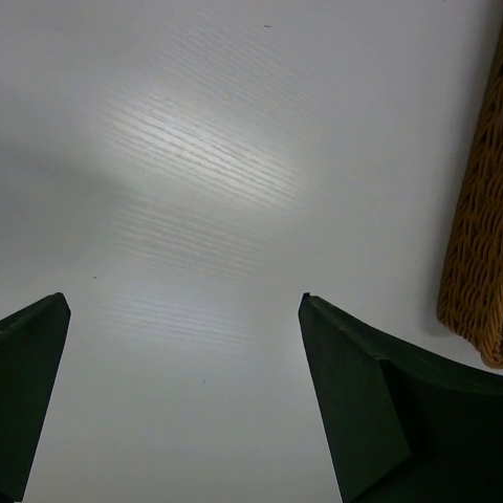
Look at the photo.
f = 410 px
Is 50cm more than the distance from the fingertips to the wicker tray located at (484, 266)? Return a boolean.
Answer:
True
